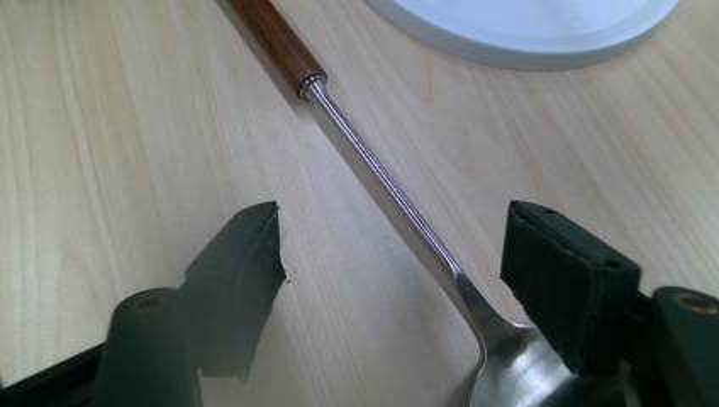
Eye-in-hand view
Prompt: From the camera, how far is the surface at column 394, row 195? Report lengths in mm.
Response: 160 millimetres.

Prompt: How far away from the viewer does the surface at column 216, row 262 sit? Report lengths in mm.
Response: 71 millimetres.

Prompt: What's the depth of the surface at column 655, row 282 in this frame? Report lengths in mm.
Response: 153 millimetres.

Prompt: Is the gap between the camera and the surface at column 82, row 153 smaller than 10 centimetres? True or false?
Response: False.

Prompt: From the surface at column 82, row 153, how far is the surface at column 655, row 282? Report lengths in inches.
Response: 9.9 inches.

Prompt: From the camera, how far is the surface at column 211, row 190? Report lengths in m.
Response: 0.157 metres.

